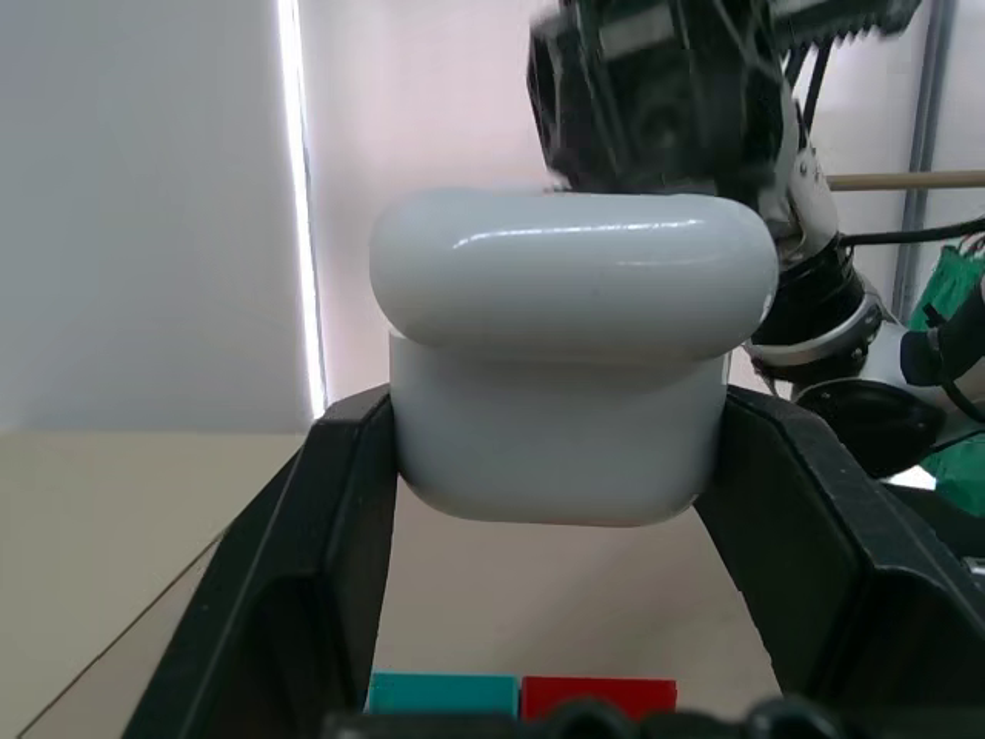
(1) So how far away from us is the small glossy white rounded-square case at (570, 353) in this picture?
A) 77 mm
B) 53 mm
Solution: A)
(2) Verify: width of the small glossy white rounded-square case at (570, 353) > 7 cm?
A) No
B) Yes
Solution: A)
